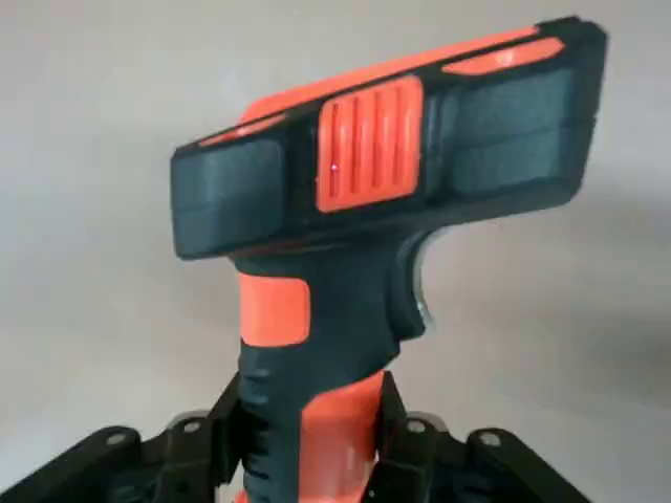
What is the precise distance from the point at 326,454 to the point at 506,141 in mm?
96

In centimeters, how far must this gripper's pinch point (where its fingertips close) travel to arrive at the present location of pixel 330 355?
5.2

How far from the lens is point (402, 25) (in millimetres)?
328

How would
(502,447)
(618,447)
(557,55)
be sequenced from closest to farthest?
(557,55), (502,447), (618,447)

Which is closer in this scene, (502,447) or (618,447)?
(502,447)

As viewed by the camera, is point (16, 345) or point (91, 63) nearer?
point (91, 63)

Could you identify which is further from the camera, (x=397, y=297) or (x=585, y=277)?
(x=585, y=277)

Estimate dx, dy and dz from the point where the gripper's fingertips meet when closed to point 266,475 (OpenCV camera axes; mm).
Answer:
(-13, 15, -34)

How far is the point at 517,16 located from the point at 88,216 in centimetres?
46.3

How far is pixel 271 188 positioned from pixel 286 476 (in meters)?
0.087

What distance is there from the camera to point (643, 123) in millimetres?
303

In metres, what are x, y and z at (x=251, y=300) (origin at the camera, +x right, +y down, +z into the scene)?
(-0.023, 0.012, 0.110)

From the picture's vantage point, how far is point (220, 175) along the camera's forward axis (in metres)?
0.089

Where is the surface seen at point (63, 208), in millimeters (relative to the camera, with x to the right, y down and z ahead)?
(-313, -56, 461)

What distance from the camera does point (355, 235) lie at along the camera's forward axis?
0.305ft

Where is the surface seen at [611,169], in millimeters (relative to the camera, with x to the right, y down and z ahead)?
(214, -69, 315)

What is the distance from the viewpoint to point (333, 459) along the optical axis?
0.118 m

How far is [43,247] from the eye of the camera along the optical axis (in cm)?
48.4

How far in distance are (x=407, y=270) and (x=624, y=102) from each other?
11.87 inches

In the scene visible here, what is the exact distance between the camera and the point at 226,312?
43.8 centimetres

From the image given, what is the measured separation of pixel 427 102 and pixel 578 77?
0.028 m

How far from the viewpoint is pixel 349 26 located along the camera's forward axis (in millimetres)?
338

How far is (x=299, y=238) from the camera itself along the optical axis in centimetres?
9.1

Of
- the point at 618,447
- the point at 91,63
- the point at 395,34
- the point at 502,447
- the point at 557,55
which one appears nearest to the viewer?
the point at 557,55

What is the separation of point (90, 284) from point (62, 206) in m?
0.094

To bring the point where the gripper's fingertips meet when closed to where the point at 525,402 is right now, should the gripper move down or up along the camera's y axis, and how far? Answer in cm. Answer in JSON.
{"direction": "down", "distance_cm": 8.6}

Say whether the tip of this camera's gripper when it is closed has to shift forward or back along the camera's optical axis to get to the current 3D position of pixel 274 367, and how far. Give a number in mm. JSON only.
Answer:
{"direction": "back", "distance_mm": 44}
